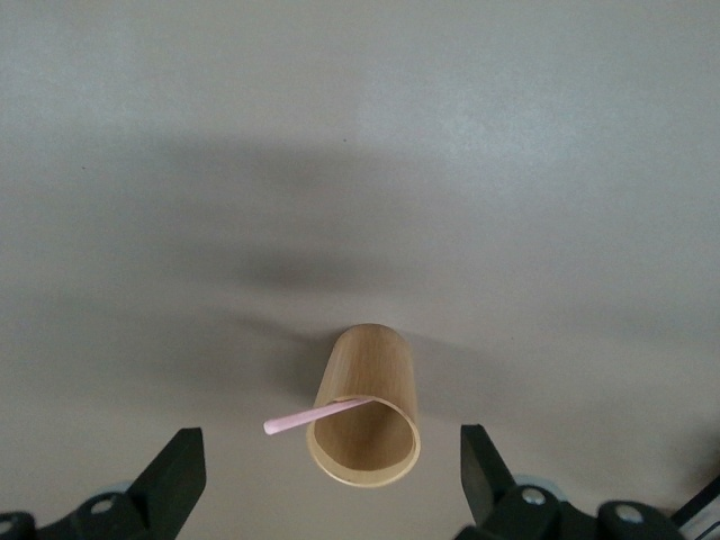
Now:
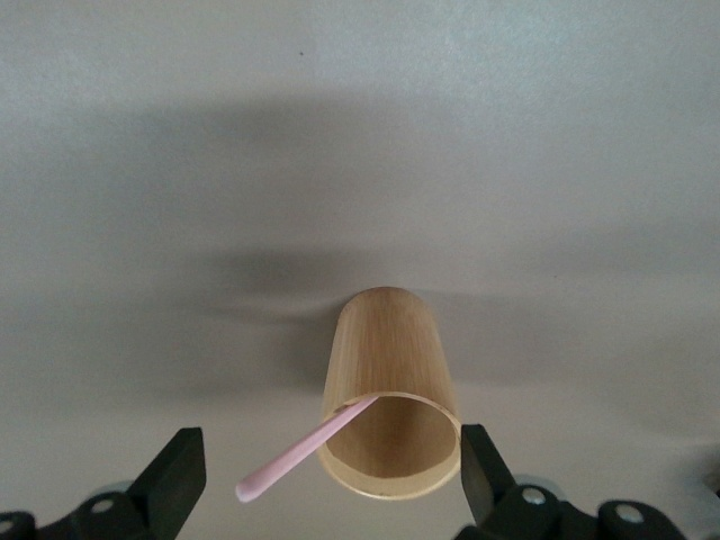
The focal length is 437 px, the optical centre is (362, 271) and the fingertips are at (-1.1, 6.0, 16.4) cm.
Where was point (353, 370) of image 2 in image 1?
[344, 377]
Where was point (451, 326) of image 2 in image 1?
[424, 365]
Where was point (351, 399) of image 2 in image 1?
[340, 397]
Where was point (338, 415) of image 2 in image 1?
[330, 404]
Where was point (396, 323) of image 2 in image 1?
[381, 350]
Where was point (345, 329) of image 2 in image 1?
[340, 350]
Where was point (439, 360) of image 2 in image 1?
[409, 383]
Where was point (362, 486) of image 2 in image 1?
[335, 471]
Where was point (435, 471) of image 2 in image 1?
[393, 469]
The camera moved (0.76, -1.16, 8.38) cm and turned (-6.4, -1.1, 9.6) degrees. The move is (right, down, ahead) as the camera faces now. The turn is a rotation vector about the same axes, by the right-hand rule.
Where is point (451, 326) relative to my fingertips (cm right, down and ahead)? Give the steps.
Match in image 1: (424, 365)
Lens distortion: small
Without the rotation = (424, 365) rotated by (6.4, 1.1, -9.6) degrees = (442, 303)
Parallax in y = 303 - 326 = -23 px
Pixels from centre = 303 - 271 = 32 px
Depth = (focal length * move down - pixels from centre * move ahead) / parallax = (437 * (-1.16) - 32 * 8.38) / (-23) = (-506.92 - 268.16) / (-23) = -775.08 / (-23) = 33.7 cm
Right of the camera = (x - centre x) * depth / focal length = (451 - 362) * 33.7 / 437 = 6.9 cm
Down from the camera = (y - centre y) * depth / focal length = (326 - 271) * 33.7 / 437 = 4.2 cm
Offset = (right, down, depth) - fingertips = (6.9, 4.2, 33.7) - (-1.1, 6.0, 16.4) = (8.0, -1.8, 17.3) cm
Between the fingers? no
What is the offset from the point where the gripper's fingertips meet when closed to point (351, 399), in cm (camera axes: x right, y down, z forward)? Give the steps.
Match in image 1: (340, 397)
Lens distortion: small
Without the rotation = (340, 397) rotated by (6.4, 1.1, -9.6) degrees = (366, 347)
Parallax in y = 347 - 399 = -52 px
Pixels from centre = 347 - 271 = 76 px
Depth = (focal length * move down - pixels from centre * move ahead) / parallax = (437 * (-1.16) - 76 * 8.38) / (-52) = (-506.92 - 636.88) / (-52) = -1143.8 / (-52) = 22.0 cm
Right of the camera = (x - centre x) * depth / focal length = (351 - 362) * 22.0 / 437 = -0.6 cm
Down from the camera = (y - centre y) * depth / focal length = (399 - 271) * 22.0 / 437 = 6.4 cm
Offset = (right, down, depth) - fingertips = (-0.6, 6.4, 22.0) - (-1.1, 6.0, 16.4) = (0.5, 0.4, 5.6) cm
Between the fingers? no
